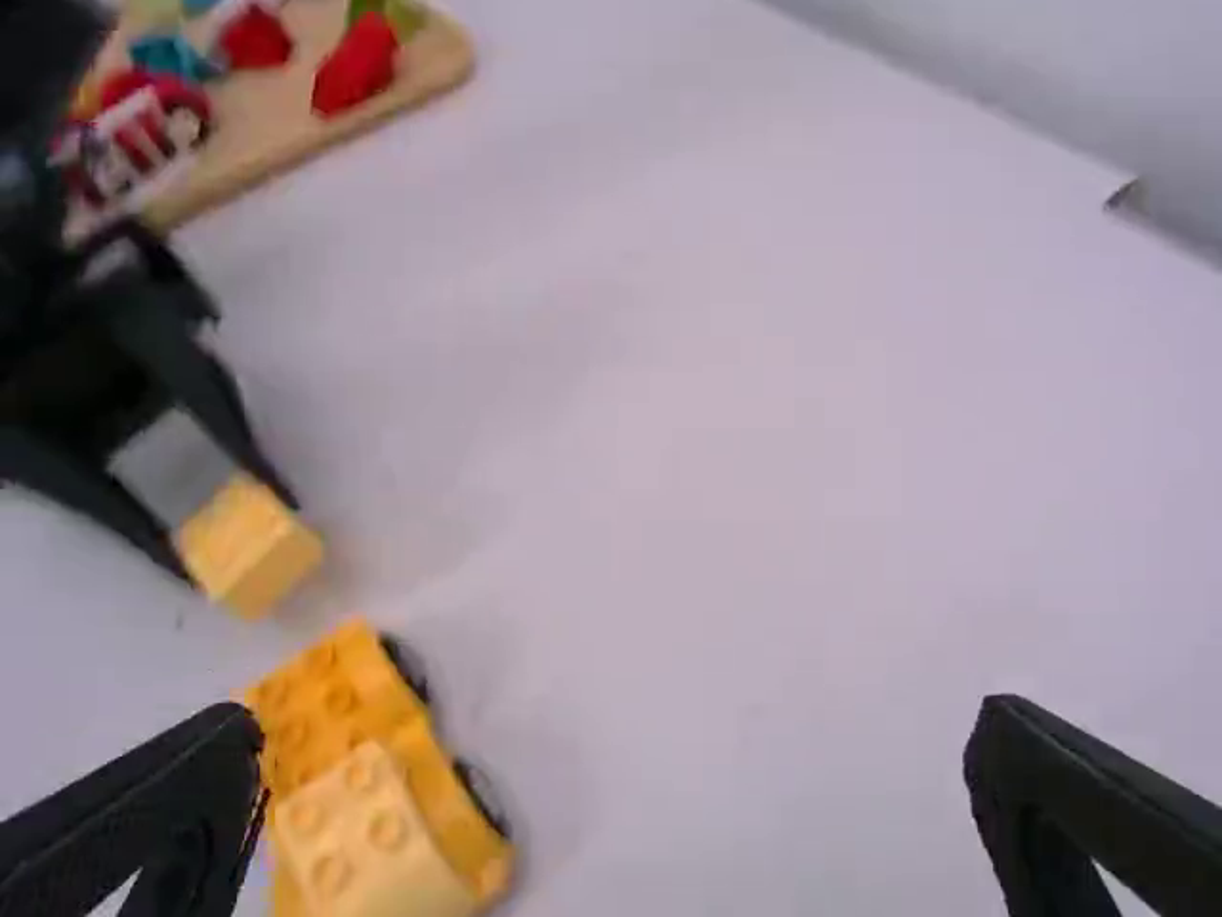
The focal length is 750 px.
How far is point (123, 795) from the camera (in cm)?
7.0
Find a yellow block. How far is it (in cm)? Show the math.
Pixel: (243, 545)
Edges: (205, 506), (287, 591)
Span in pixels = sqrt((287 - 205)**2 + (591 - 506)**2) = 118 px
Actual span ~ 3.7 cm
Distance = focal length * actual span / span in pixels = 750 * 3.7 / 118 = 23.5 cm
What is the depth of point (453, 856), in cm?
19.0
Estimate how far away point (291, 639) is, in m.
0.263
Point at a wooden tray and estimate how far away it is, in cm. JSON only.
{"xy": [270, 132], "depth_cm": 44.0}
